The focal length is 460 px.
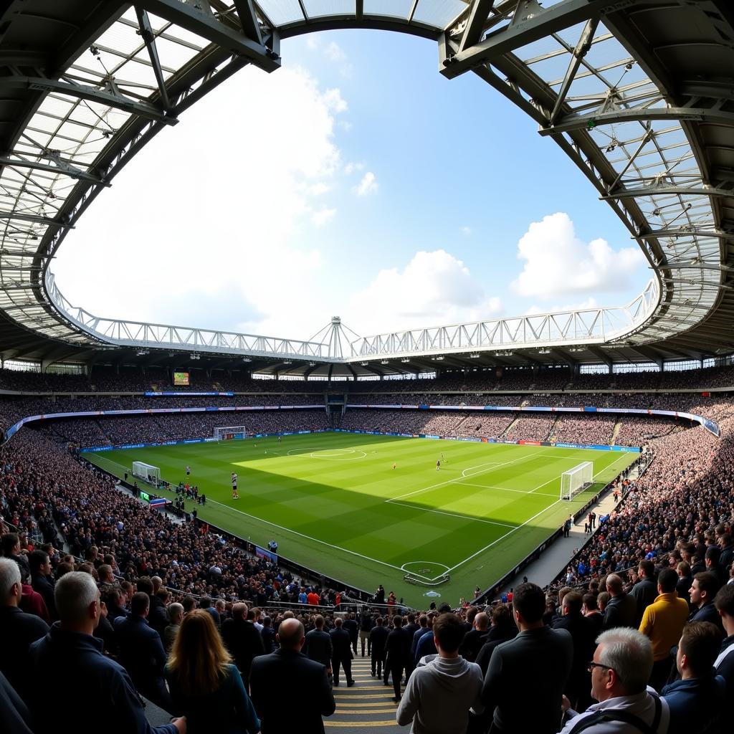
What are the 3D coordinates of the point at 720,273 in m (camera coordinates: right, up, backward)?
(17.15, 4.54, -22.44)

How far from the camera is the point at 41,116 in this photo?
12.3 metres

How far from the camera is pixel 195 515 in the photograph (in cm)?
2667

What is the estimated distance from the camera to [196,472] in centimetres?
4244

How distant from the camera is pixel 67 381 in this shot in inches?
2315

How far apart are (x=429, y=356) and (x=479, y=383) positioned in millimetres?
11798

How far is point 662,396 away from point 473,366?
28.4 meters

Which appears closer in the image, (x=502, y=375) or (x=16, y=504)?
(x=16, y=504)

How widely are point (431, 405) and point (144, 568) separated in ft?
216

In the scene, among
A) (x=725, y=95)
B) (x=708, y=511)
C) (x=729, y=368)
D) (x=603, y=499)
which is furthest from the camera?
(x=729, y=368)

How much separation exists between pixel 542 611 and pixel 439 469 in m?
41.1

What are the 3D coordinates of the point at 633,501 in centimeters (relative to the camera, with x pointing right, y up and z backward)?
(1507, -761, -2614)

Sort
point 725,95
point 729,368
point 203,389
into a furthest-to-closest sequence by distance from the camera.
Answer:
point 203,389 > point 729,368 > point 725,95

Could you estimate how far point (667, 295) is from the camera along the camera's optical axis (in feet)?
88.5

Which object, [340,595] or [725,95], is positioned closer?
[725,95]

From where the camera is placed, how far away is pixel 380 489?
36406 millimetres

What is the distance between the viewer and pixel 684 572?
729 centimetres

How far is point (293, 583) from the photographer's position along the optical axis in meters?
17.8

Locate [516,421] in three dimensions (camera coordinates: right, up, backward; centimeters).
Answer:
(2128, -781, -6575)

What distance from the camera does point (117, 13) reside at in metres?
8.04

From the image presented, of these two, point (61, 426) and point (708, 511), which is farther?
point (61, 426)

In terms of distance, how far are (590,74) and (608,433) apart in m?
53.7

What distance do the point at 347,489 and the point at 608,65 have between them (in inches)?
1246
